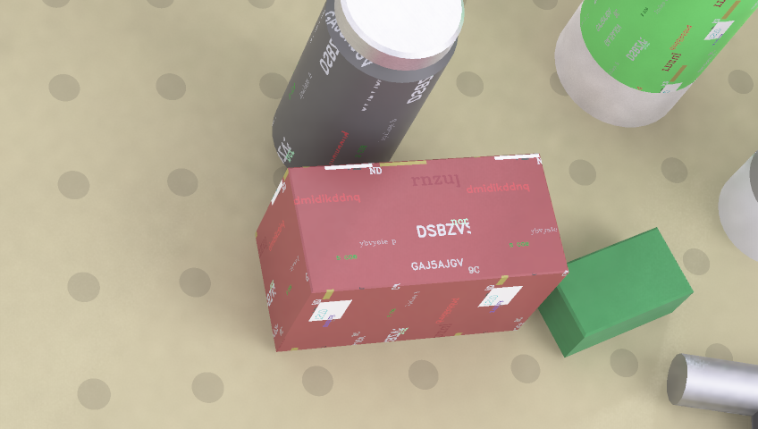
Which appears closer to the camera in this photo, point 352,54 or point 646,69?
point 352,54

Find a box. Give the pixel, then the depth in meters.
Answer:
[408, 250], 0.871 meters

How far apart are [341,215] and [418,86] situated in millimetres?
71

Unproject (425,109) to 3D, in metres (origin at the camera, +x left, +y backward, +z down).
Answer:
(-0.025, -1.000, -0.057)

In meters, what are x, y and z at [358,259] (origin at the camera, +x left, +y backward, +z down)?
(0.009, -0.862, 0.021)

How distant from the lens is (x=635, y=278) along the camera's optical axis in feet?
3.126

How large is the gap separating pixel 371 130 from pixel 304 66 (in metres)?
0.045

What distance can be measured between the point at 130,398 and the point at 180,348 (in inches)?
1.42

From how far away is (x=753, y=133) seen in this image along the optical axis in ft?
3.450

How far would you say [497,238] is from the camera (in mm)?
887

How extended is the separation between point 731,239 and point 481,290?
7.59 inches

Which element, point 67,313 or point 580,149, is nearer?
point 67,313

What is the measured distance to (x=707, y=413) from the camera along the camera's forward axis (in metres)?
0.966

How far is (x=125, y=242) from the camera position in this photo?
92.0cm

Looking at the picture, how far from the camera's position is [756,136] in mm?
1051

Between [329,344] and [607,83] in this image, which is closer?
[329,344]

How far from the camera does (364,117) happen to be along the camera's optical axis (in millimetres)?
885

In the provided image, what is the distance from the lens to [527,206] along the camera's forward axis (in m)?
0.899
